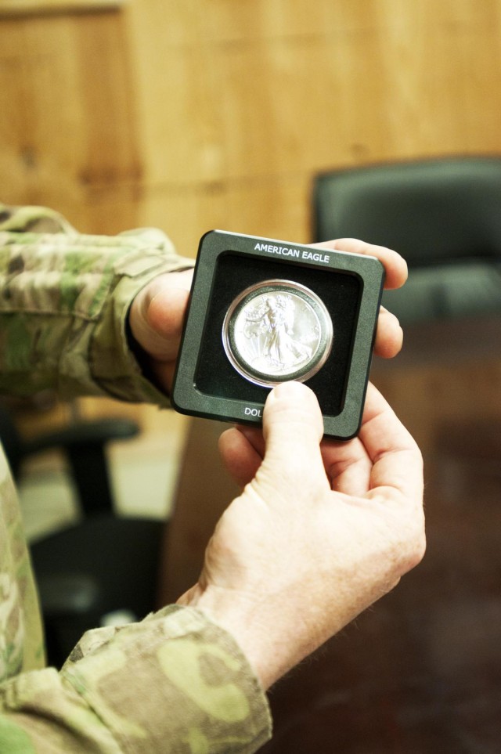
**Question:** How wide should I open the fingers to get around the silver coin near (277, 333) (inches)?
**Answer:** 1.6 in.

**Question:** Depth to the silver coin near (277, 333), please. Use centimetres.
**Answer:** 40.4 cm.

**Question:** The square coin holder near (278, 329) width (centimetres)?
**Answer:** 8.0 cm.

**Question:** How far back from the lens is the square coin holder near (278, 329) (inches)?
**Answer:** 15.9 in.

